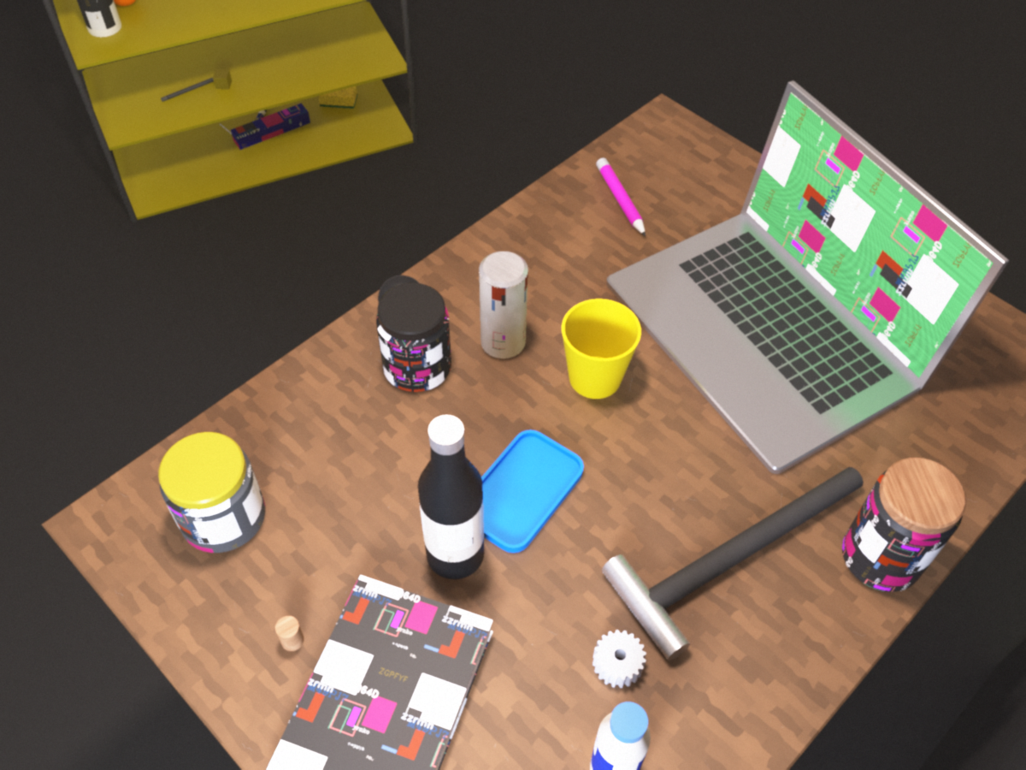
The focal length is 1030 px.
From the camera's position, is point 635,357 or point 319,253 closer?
point 635,357

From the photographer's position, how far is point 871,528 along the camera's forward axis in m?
0.983

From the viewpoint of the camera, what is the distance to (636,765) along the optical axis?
86.4 cm

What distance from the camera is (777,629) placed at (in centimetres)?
101.7

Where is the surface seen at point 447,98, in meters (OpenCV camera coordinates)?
(-0.163, -0.714, 2.565)

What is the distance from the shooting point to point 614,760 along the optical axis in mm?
850

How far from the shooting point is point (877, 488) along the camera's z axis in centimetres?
97.4

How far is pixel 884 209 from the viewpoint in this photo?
44.46 inches

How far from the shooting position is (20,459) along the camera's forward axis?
193.8 centimetres

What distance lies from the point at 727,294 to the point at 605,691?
1.697ft

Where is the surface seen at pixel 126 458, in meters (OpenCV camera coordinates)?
(-0.731, 0.138, 1.943)

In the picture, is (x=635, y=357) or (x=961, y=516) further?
(x=635, y=357)

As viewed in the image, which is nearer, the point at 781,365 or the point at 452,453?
the point at 452,453

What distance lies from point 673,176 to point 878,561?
0.617 m

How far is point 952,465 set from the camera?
1.130 m

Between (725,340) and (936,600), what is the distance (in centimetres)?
87.0

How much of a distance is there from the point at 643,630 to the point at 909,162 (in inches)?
71.65

